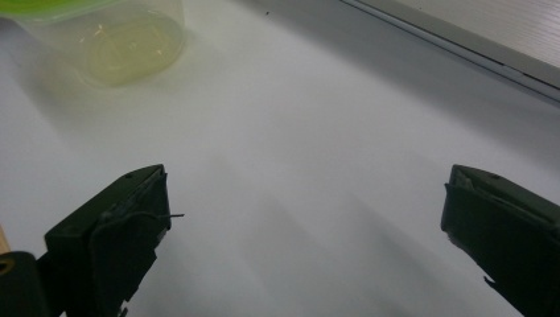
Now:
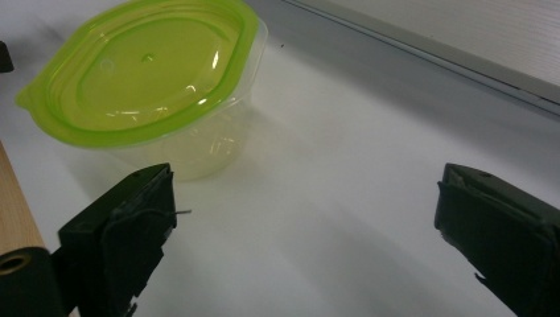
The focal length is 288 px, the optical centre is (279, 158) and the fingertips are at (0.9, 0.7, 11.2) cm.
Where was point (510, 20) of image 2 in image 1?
out of view
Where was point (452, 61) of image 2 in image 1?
[429, 31]
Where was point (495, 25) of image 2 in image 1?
[483, 1]
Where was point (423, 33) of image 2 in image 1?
[409, 4]
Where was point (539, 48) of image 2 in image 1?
[526, 25]
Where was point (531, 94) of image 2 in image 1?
[515, 70]
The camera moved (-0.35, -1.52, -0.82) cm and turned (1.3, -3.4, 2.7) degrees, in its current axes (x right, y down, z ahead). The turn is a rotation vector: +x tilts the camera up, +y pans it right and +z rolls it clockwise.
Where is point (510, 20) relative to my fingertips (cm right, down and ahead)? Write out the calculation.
In image 1: out of view, so can't triangulate
Estimated depth ≈ 17.4 cm
Right of the camera ≈ 14.1 cm
Down from the camera ≈ -8.4 cm
Offset = (right, down, depth) - fingertips = (14.1, -8.4, 17.4) - (0.9, 0.7, 11.2) = (13.2, -9.1, 6.2) cm
Between the fingers? no
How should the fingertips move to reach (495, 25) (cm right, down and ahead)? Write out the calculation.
In image 1: (483, 1)
Lens distortion: small
Corrected for the turn = (483, 1) rotated by (-1.3, 3.4, -2.7) degrees = (499, -7)
Shift in y = -7 - 25 = -32 px
Pixels from centre = -7 - 158 = -165 px
Depth = (focal length · move down - pixels from centre · move ahead) / shift = (288 · (-1.52) - (-165) · (-0.82)) / (-32) = (-437.76 - 135.3) / (-32) = -573.06 / (-32) = 17.9 cm
Right of the camera ≈ 13.6 cm
Down from the camera ≈ -8.3 cm
Offset = (right, down, depth) - fingertips = (13.6, -8.3, 17.9) - (0.9, 0.7, 11.2) = (12.7, -9.0, 6.7) cm
Between the fingers? no
